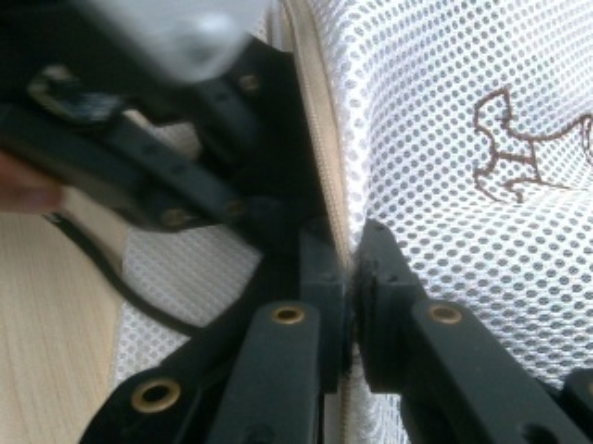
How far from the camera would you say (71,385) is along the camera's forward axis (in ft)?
0.531

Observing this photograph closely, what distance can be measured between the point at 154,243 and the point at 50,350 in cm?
6.0

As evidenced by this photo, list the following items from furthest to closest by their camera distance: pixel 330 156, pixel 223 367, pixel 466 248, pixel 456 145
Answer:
1. pixel 456 145
2. pixel 466 248
3. pixel 330 156
4. pixel 223 367

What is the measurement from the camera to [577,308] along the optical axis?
12.5 cm

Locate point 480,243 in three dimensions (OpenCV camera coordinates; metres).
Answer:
(0.063, 0.007, 0.137)

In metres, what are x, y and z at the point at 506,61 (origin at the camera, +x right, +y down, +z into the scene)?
(0.088, -0.067, 0.166)

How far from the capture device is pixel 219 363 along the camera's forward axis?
0.213 ft

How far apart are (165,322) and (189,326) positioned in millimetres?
10

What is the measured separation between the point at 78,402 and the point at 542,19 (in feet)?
0.814

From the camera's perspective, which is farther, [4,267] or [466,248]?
[4,267]

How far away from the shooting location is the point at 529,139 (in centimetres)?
17.1

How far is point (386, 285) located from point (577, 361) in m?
0.091

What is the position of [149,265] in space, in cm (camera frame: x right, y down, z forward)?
(-6.2, 1.8, 17.1)

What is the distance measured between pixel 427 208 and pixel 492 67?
2.67 inches

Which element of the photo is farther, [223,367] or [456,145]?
[456,145]

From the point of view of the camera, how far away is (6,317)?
16.6 centimetres

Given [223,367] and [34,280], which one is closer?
[223,367]

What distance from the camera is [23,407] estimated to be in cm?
15.7

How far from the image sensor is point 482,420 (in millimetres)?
47

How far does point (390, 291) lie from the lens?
2.99 inches

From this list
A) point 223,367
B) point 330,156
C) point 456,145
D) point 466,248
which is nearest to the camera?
point 223,367

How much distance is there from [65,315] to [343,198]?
14.0 centimetres

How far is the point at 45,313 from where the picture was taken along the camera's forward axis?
170 millimetres
